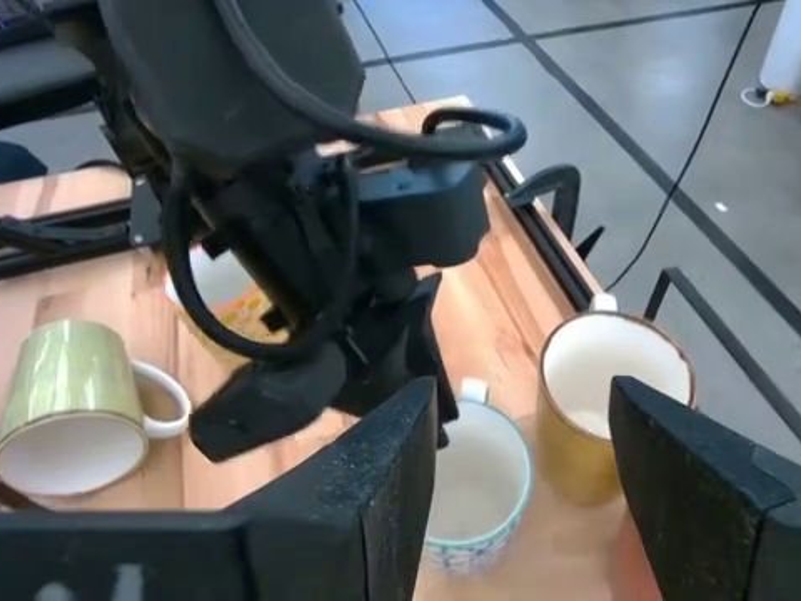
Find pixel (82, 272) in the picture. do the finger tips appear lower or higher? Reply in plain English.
In the picture, the finger tips appear lower than pixel (82, 272).
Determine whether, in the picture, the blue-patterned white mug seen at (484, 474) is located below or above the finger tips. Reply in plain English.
In the picture, the blue-patterned white mug seen at (484, 474) is below the finger tips.
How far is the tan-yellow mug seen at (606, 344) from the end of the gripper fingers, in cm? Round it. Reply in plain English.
The tan-yellow mug seen at (606, 344) sits 25 centimetres from the gripper's fingertips.
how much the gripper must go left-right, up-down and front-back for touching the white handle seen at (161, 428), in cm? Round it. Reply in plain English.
The TCP reaches the white handle seen at (161, 428) after a tool-frame translation of 28 centimetres to the left, 20 centimetres down and 29 centimetres forward.
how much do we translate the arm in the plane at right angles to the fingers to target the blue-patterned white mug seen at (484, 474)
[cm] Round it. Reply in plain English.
The sideways and vertical offset from the gripper's axis to the blue-patterned white mug seen at (484, 474) is 1 centimetre to the left and 14 centimetres down.
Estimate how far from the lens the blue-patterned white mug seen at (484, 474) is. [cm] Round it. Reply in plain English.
Seen from the camera, the blue-patterned white mug seen at (484, 474) lies at a depth of 30 centimetres.
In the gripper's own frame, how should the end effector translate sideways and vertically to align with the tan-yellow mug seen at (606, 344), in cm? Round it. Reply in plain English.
The in-plane displacement from the gripper axis to the tan-yellow mug seen at (606, 344) amounts to 7 centimetres to the right and 9 centimetres down.
